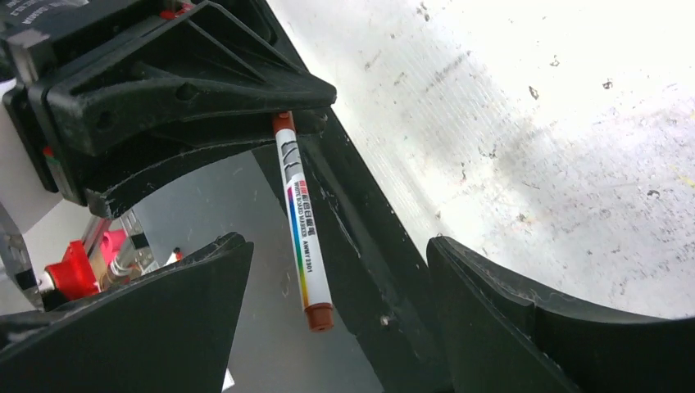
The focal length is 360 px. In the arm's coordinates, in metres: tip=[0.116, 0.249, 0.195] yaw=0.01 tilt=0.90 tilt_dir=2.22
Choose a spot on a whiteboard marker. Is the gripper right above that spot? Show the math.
Whiteboard marker: pixel (317, 303)
Spot straight below the gripper: (337, 239)
Error right in the image ≈ 0.010 m, after correcting for the viewing angle (in raw pixels, the point is left of the landing spot)
Error up in the image ≈ -0.016 m
Image right, in the arm's axes = (cos(yaw), sin(yaw)) = (cos(0.01), sin(0.01)) = (1.000, 0.010)
Image up, in the arm's axes = (-sin(yaw), cos(yaw)) = (-0.010, 1.000)
Move = error right · image right + error up · image up = 0.010 · (1.000, 0.010) + (-0.016) · (-0.010, 1.000) = (0.010, -0.016) m
Target = tip + move = (0.116, 0.249) + (0.010, -0.016) = (0.126, 0.233) m
Distance to move = √(0.010² + (-0.016)²) = 0.019 m
Lined up (within 0.02 m)? 0.019 < 0.02, so yes
